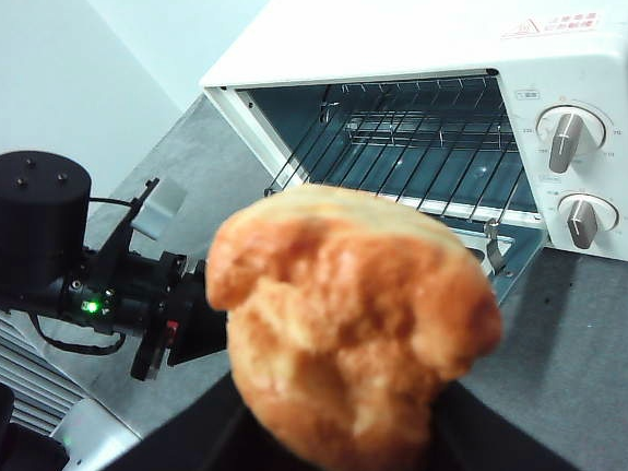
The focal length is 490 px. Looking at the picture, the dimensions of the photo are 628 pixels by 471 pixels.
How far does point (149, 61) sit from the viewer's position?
4.838 ft

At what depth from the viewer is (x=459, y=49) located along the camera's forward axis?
28.7 centimetres

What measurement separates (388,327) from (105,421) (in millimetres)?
551

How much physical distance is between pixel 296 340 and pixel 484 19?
28.2 cm

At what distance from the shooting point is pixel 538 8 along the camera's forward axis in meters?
0.273

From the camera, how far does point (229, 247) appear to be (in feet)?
0.271

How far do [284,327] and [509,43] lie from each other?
25.1 centimetres

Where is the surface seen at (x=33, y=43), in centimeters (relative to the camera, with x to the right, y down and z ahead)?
(-75.3, -51.7, 135.3)

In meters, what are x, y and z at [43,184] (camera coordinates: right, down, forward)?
(-0.172, -0.033, 0.321)

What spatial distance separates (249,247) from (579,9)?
0.260 m

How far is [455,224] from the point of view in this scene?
1.367 ft

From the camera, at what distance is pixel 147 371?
37.9 cm

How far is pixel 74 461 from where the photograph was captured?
1.719 ft

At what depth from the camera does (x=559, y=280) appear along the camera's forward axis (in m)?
0.386

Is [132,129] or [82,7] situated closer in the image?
[82,7]

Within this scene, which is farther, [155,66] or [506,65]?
[155,66]

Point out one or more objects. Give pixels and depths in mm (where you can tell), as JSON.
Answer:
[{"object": "rack", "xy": [434, 149]}, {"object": "bread", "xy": [348, 330], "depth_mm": 75}]

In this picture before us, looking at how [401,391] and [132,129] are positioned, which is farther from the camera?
[132,129]
